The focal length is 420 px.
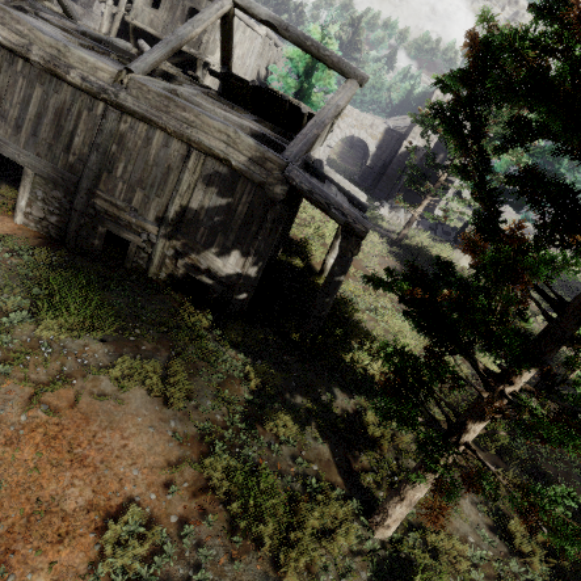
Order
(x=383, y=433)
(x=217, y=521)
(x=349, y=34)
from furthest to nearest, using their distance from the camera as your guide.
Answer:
(x=349, y=34) > (x=383, y=433) > (x=217, y=521)

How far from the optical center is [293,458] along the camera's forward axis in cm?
781

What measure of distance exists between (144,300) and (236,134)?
459cm

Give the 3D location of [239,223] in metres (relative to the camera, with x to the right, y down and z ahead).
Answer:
(-1.30, -1.67, 10.24)

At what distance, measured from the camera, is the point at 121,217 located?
34.9ft

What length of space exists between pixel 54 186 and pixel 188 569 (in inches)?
377

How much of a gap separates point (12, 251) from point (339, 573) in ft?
32.8

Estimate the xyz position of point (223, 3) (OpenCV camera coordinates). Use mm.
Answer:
(-2091, -8884, 12506)

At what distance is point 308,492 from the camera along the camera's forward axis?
7367 millimetres

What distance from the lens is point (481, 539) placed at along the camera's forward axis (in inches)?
319

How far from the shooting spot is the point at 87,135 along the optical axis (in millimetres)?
10063

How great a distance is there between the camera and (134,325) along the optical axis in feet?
29.1

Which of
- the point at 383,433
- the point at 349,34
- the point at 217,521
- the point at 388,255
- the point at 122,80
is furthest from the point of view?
the point at 349,34

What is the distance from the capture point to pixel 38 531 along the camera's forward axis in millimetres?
5101

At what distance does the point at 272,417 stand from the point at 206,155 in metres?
6.21

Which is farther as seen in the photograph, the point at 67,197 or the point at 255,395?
the point at 67,197

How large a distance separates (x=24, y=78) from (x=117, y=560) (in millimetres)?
10920

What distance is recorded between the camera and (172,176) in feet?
33.3

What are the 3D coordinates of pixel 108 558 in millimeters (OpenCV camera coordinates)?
(-2282, 3318, 5137)

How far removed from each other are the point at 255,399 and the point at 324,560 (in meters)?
2.97

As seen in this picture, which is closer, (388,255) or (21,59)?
(21,59)

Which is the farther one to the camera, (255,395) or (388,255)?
(388,255)

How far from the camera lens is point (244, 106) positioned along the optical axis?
17.8 metres
